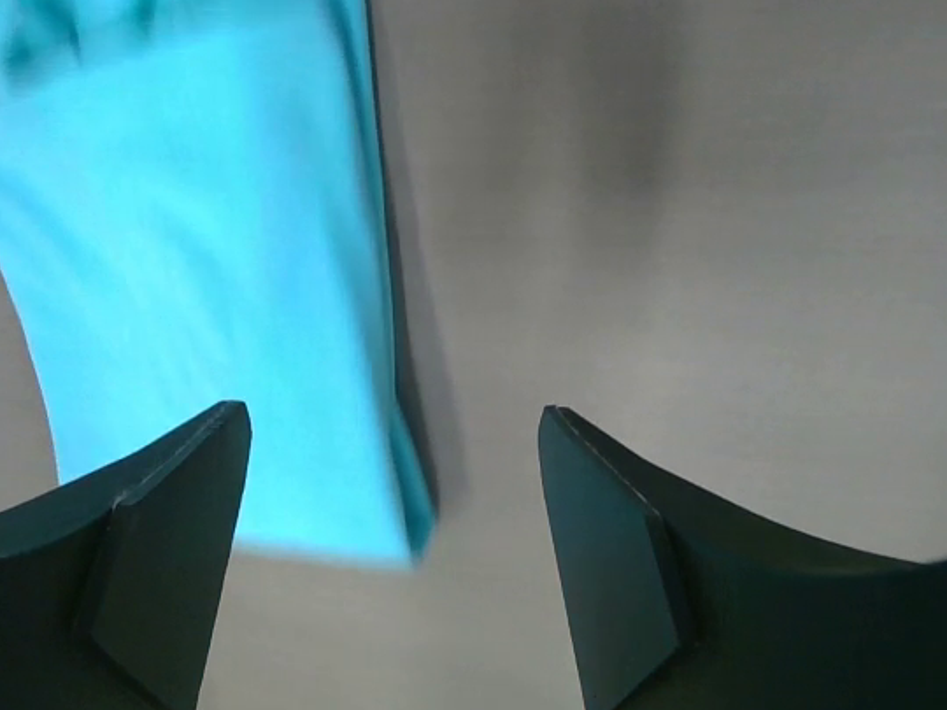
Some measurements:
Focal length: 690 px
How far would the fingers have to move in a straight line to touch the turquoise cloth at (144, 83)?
The fingertips are 6.4 inches from the turquoise cloth at (144, 83).
